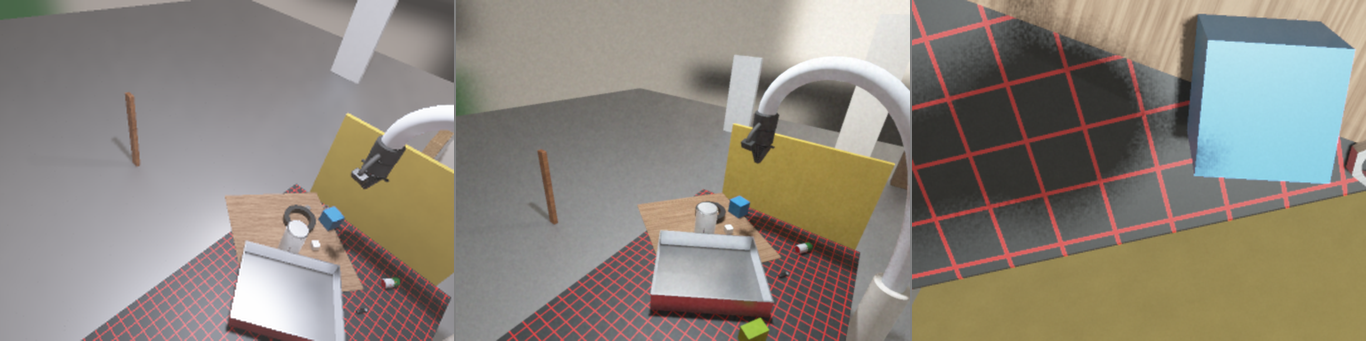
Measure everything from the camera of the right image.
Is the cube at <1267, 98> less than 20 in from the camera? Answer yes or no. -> yes
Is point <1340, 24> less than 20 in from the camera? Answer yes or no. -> yes
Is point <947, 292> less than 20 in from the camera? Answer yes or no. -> no
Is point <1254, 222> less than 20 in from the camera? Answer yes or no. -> no
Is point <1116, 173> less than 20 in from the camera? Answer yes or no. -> yes
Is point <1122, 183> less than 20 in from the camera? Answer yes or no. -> yes
